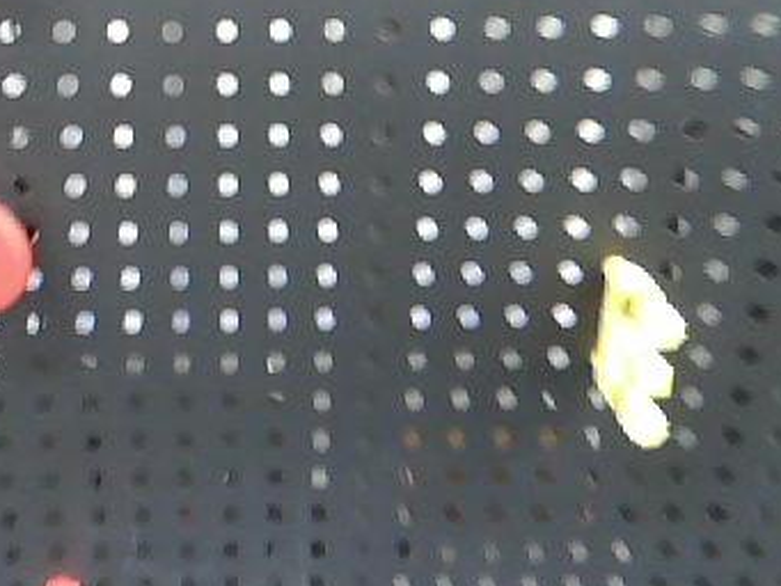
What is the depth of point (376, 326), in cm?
36.3
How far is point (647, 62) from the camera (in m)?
0.327
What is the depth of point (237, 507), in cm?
39.4
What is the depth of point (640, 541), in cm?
40.3
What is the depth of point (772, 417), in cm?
38.1
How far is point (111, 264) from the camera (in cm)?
35.0
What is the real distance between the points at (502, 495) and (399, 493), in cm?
3.6
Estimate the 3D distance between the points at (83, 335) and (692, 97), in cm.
19.9
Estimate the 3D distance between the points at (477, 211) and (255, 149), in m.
0.071
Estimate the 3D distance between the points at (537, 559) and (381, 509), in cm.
6.1
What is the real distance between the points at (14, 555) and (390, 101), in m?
0.204
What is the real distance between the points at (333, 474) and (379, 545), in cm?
3.5
